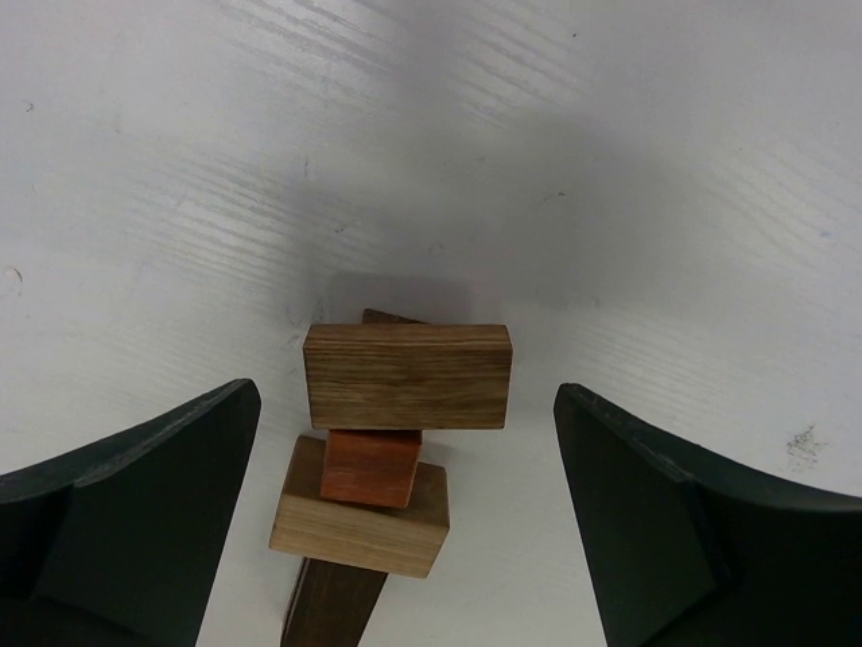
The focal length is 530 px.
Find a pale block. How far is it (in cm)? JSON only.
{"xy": [361, 519], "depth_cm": 17.8}
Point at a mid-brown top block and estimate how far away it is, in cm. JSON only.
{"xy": [407, 378], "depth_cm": 15.1}
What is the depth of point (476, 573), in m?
0.24
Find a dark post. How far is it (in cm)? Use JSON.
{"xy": [338, 613], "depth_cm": 20.4}
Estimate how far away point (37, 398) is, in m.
0.19
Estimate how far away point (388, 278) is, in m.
0.17
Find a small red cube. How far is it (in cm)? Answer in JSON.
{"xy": [371, 467], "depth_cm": 16.7}
